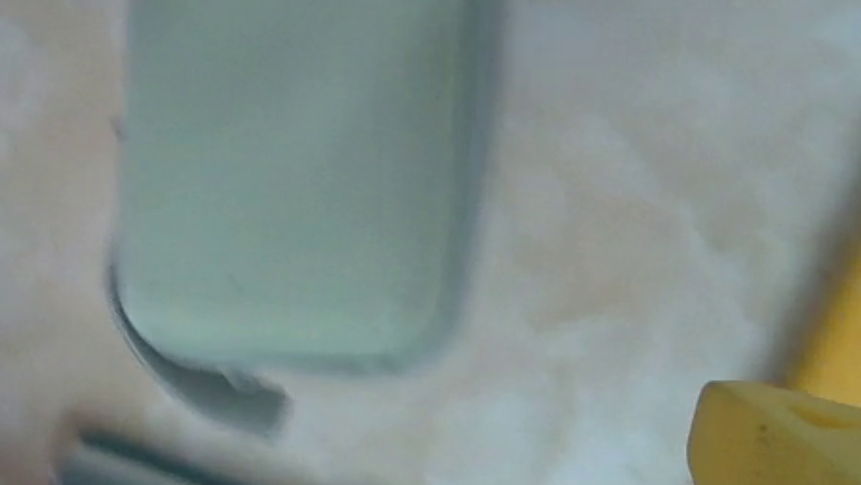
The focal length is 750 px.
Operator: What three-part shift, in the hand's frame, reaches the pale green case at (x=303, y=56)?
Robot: About 0.4 cm left, 2.4 cm up and 6.7 cm forward.
